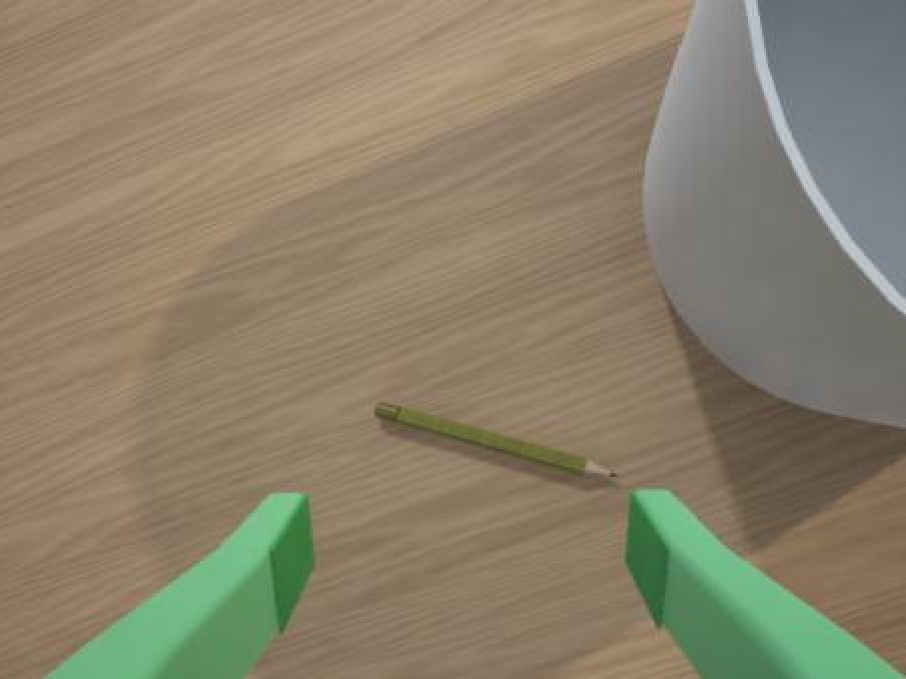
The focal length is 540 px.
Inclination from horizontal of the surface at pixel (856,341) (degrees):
88
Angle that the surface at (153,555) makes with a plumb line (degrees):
90
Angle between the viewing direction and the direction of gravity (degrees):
10
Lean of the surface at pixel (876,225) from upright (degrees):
90
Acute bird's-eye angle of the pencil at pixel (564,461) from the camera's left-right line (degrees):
15
